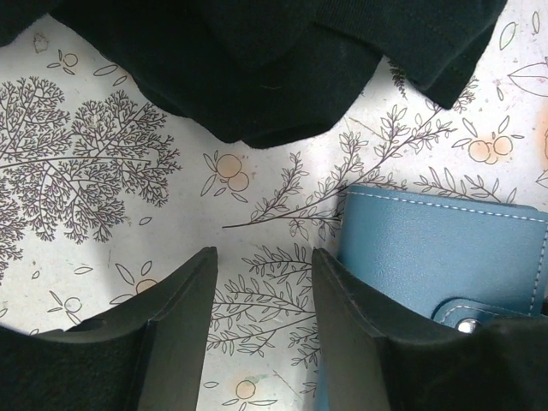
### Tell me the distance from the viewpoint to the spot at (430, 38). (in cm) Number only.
10.2

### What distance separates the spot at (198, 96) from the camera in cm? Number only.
9.7

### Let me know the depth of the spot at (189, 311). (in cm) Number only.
9.6

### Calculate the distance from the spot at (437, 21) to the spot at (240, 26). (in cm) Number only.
5.8

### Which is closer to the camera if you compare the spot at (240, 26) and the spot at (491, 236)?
spot at (240, 26)

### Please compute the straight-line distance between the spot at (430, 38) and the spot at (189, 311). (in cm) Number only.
9.8

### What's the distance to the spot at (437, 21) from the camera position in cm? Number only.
10.2

